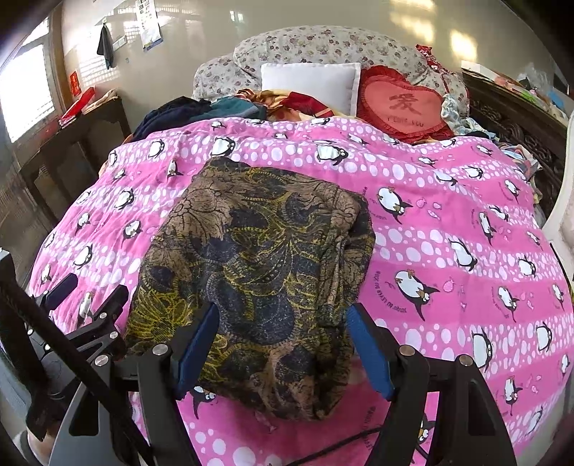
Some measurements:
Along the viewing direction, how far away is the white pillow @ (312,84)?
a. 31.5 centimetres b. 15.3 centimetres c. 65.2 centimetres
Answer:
c
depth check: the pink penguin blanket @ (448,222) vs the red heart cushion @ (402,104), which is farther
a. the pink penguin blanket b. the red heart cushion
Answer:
b
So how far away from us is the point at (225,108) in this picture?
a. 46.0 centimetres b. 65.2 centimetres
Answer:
b
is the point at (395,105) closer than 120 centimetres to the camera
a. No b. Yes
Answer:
b
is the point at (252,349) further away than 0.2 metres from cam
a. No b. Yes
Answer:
a
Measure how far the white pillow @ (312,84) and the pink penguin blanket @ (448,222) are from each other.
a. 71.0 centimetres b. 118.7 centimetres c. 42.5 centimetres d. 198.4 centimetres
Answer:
a
